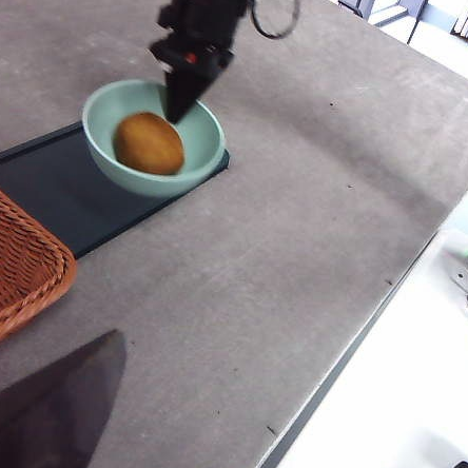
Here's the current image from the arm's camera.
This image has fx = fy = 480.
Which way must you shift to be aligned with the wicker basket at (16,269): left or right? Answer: left
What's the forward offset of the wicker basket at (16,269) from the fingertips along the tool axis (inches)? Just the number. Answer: 10.6
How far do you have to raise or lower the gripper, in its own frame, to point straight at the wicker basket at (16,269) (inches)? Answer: down by 4.3
